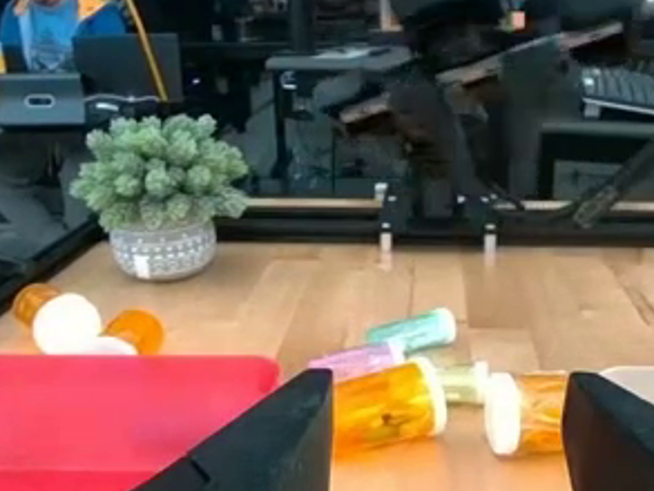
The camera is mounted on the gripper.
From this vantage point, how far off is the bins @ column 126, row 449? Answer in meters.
0.397
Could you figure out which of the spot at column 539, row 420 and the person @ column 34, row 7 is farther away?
person @ column 34, row 7
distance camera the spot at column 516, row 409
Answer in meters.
0.384
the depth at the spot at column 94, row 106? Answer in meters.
1.962
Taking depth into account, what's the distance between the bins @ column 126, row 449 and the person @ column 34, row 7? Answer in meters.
2.159
